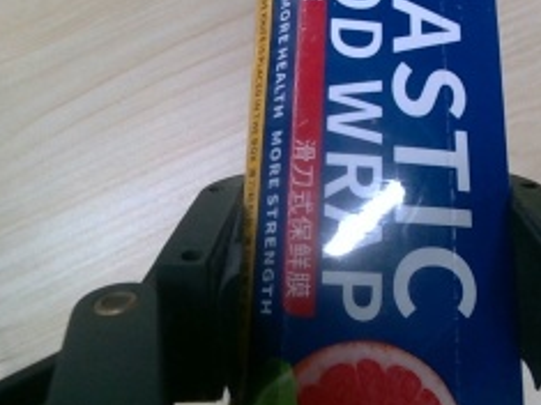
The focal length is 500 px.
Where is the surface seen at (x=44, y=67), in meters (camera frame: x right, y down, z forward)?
(-0.110, -0.066, 0.254)

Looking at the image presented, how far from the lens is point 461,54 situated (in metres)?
0.096

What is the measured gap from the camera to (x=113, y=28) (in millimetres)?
255

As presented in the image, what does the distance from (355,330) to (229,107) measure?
18.7 centimetres

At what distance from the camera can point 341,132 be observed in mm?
88

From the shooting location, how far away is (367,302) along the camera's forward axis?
0.082 metres

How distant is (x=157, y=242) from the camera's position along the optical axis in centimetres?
24.9

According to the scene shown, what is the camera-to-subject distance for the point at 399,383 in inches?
3.10

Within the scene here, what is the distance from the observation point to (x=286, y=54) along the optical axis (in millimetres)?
93

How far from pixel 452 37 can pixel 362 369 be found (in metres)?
0.066

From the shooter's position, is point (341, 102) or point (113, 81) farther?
point (113, 81)

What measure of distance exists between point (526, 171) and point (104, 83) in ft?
0.715

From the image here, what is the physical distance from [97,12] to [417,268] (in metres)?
0.230

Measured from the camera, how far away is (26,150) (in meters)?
0.251

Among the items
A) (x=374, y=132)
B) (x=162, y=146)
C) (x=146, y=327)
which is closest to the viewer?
(x=146, y=327)

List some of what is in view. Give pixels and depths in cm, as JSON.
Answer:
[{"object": "box", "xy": [397, 134], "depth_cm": 8.9}]

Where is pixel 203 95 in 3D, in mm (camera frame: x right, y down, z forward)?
(-33, -54, 252)

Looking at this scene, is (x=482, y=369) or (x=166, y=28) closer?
(x=482, y=369)
